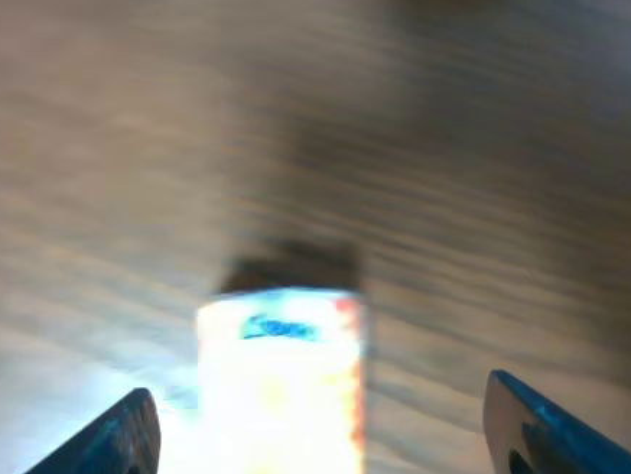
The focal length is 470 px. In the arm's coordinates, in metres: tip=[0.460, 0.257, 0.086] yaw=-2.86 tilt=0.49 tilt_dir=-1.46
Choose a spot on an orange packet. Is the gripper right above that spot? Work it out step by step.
Orange packet: pixel (279, 334)
Where the gripper would land: (293, 367)
Error right in the image ≈ -0.004 m
Error up in the image ≈ 0.011 m
Image right, in the arm's axes = (cos(yaw), sin(yaw)) = (cos(-2.86), sin(-2.86)) = (-0.961, -0.278)
Image up, in the arm's axes = (-sin(yaw), cos(yaw)) = (0.278, -0.961)
Move = error right * image right + error up * image up = -0.004 * (-0.961, -0.278) + 0.011 * (0.278, -0.961) = (0.007, -0.009) m
Target = tip + move = (0.460, 0.257) + (0.007, -0.009) = (0.467, 0.248) m
Length of the move = sqrt(0.007^2 + (-0.009)^2) = 0.011 m
Lined up (within 0.02 m)? 0.011 < 0.02, so yes
